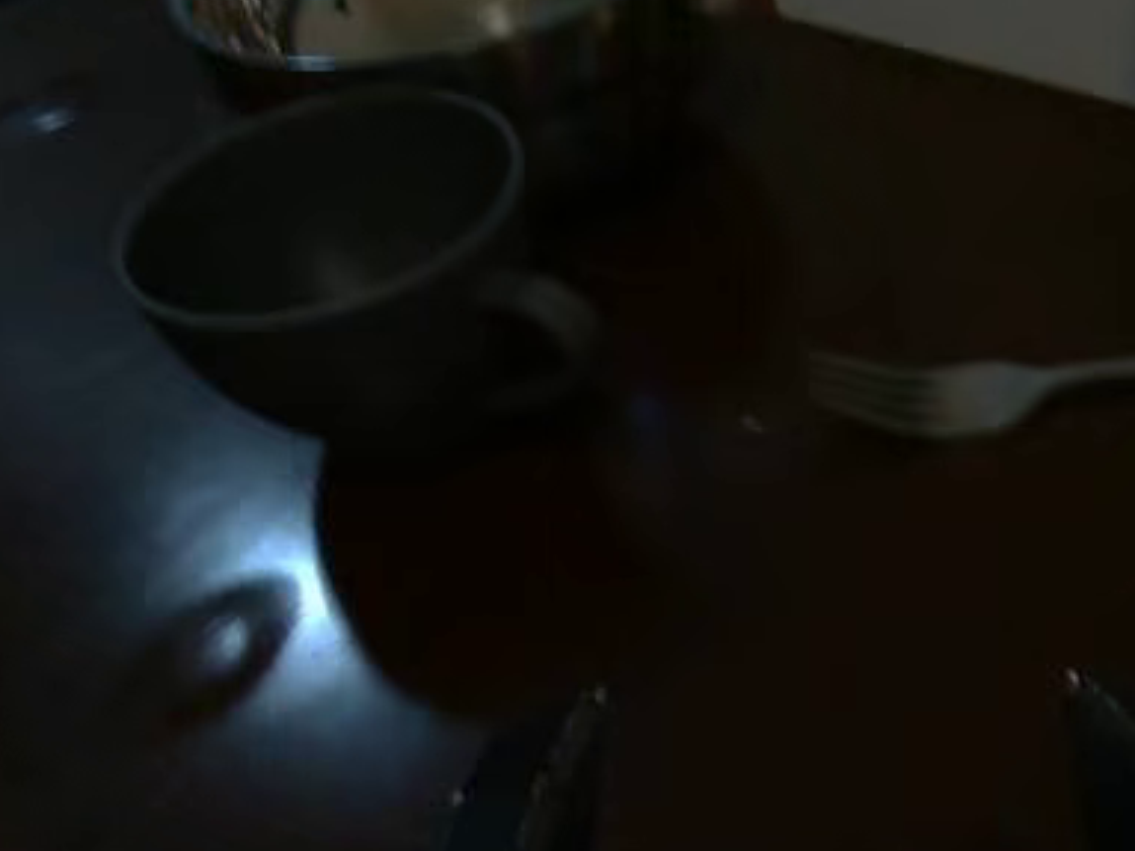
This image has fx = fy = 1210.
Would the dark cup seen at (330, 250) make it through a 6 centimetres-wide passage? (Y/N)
N
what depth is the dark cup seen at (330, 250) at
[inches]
The camera is 13.1 inches from the dark cup seen at (330, 250).
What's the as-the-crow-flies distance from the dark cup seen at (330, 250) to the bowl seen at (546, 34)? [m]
Looks like 0.083 metres.
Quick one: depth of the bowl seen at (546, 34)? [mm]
320 millimetres from the camera.
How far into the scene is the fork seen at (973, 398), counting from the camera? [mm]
Roughly 301 millimetres from the viewpoint.
